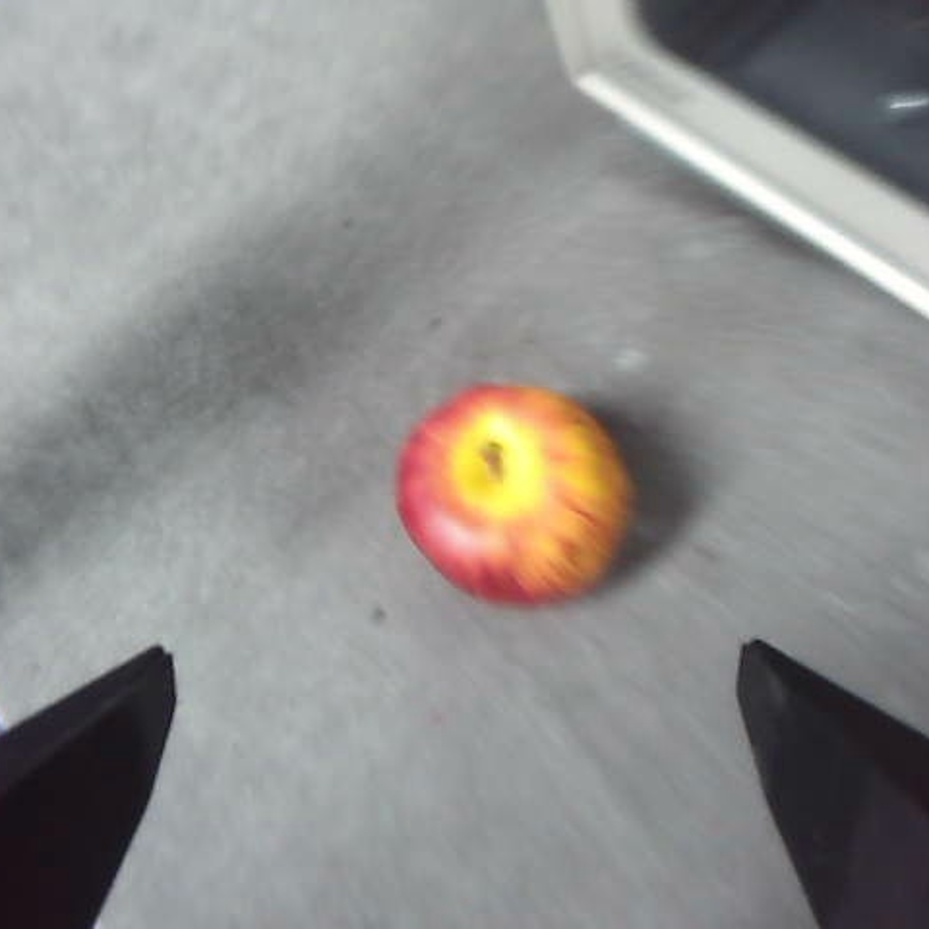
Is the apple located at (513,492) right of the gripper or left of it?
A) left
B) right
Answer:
B) right
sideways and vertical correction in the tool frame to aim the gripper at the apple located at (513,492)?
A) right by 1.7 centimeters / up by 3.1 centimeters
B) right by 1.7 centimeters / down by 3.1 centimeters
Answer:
B) right by 1.7 centimeters / down by 3.1 centimeters
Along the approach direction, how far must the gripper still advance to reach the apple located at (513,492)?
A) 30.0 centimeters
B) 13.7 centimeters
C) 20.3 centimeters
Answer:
B) 13.7 centimeters
